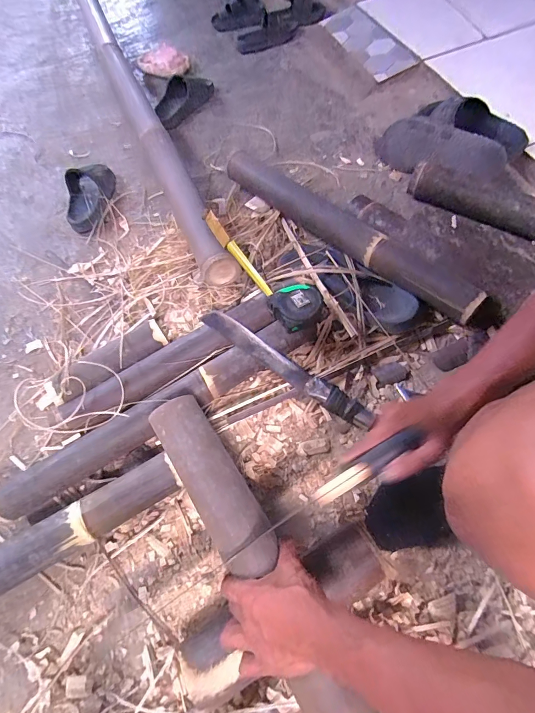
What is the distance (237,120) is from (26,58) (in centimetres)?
85.7

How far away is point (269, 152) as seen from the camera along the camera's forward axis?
3.110ft

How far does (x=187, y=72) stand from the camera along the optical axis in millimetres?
1109

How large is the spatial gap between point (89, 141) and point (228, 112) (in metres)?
0.40

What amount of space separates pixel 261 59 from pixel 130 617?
4.751 feet

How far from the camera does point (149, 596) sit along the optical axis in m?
0.52

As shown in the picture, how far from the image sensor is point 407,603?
0.48m

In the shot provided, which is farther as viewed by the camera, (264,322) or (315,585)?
(264,322)

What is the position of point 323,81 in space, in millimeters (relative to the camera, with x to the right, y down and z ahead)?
(161, -788, 1044)

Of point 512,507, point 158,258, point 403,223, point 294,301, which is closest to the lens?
point 512,507

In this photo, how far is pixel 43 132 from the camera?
1.07 metres

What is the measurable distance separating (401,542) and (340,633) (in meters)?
0.21

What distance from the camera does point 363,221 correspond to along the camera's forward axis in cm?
71.3

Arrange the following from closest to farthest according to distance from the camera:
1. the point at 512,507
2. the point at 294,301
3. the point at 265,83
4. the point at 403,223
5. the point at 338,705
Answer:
the point at 512,507 < the point at 338,705 < the point at 294,301 < the point at 403,223 < the point at 265,83

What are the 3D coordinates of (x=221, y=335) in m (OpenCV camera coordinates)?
(-0.079, -0.037, 0.633)

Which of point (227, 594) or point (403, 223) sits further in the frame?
point (403, 223)

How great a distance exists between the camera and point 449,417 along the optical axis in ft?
1.37

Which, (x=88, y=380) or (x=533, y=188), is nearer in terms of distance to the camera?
(x=88, y=380)

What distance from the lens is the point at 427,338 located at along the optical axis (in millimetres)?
647

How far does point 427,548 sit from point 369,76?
1.14 metres

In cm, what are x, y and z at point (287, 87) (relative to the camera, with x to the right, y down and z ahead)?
(5.9, -78.7, 106.9)

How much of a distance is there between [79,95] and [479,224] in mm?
1244

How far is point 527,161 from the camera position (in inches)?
29.06
